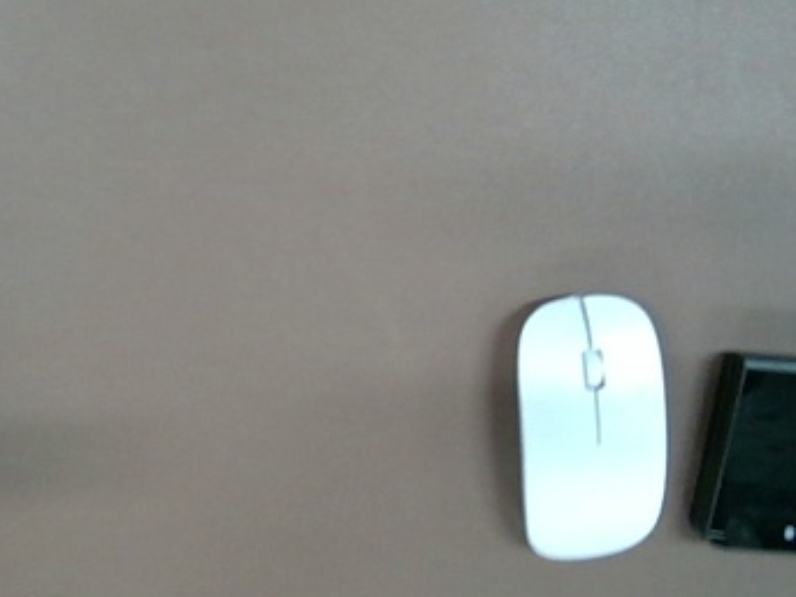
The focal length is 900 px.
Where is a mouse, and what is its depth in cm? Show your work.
Pixel: (592, 410)
Opposite edges: (589, 295), (597, 555)
Apparent size = sqrt((597 - 589)^2 + (555 - 295)^2) = 260 px
Actual size ≈ 11.0 cm
Depth = focal length * actual size / apparent size = 900 * 11.0 / 260 = 38.1 cm
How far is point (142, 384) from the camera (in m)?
0.37
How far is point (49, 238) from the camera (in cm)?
35.2
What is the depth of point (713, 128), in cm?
35.1
